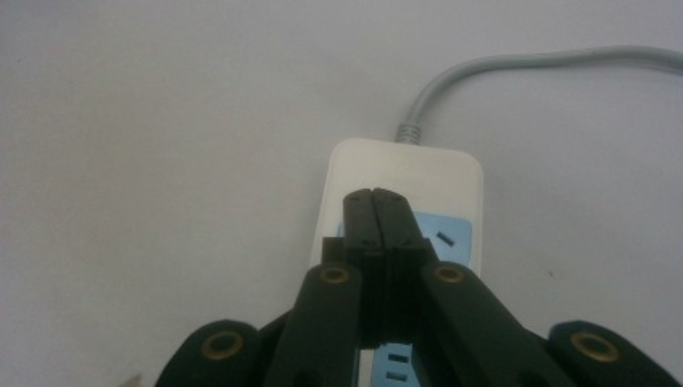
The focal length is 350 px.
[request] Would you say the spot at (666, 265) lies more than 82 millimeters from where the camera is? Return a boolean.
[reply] true
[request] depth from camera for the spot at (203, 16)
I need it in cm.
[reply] 23.2 centimeters
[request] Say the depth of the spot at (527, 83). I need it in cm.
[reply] 20.6 centimeters
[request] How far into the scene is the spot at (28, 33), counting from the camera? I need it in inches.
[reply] 9.2 inches
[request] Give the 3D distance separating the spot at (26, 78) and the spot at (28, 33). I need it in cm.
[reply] 3.8 centimeters
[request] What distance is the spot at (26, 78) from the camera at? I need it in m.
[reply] 0.220 meters
